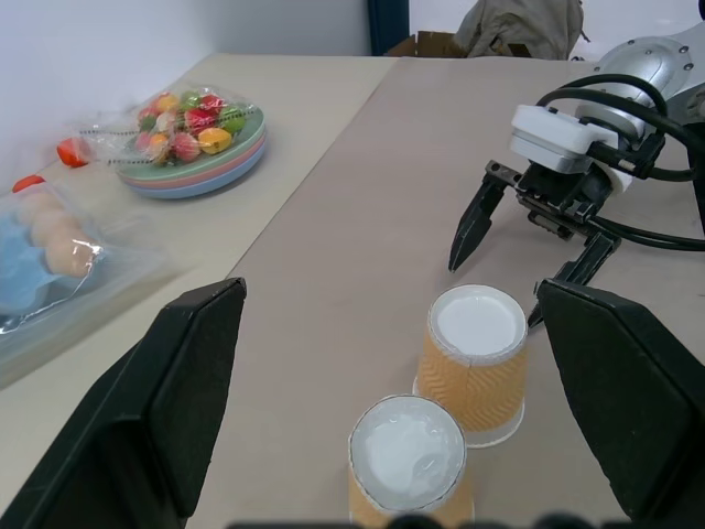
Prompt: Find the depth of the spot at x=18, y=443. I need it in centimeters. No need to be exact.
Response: It's about 31 centimeters away.

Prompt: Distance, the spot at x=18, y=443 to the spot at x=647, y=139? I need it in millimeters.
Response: About 472 millimeters, straight-line.

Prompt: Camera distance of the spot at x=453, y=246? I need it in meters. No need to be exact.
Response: About 0.35 meters.

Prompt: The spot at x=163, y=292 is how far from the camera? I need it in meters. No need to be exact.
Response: It's 0.40 meters away.

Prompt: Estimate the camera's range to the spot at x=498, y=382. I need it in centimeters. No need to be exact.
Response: 22 centimeters.

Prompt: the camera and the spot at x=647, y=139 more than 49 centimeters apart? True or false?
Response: false

